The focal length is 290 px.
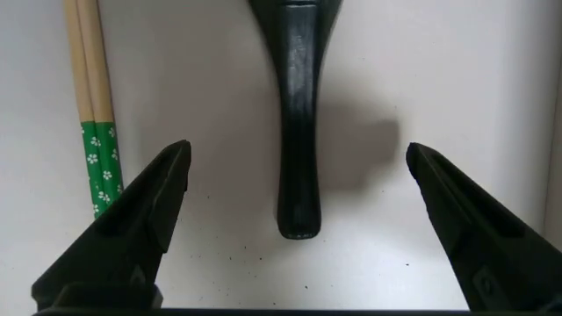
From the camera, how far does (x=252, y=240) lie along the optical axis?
15.9 cm

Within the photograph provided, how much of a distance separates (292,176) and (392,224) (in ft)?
0.211

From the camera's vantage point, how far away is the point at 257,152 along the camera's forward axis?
6.06 inches

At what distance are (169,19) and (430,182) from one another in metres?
0.142

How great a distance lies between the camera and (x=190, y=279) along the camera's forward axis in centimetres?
15.9

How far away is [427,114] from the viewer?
150 mm

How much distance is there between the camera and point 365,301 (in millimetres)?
164

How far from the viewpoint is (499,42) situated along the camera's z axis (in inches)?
5.68

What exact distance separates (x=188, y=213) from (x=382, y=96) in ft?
0.393

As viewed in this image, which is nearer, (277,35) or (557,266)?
(557,266)

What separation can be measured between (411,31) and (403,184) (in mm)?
78

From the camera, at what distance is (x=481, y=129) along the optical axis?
15.2cm

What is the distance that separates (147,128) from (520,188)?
0.202m

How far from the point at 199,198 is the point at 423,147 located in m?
0.113

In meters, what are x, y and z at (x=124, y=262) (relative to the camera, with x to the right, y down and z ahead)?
(-0.037, 0.025, 0.068)

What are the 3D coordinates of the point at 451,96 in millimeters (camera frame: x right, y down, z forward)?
(90, -31, 149)

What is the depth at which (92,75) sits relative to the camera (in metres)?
0.145

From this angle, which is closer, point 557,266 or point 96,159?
point 557,266

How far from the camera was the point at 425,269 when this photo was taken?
0.527 feet

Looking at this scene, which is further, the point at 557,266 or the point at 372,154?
the point at 372,154

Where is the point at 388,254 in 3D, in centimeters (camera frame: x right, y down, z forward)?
(6.1, 5.6, 16.1)
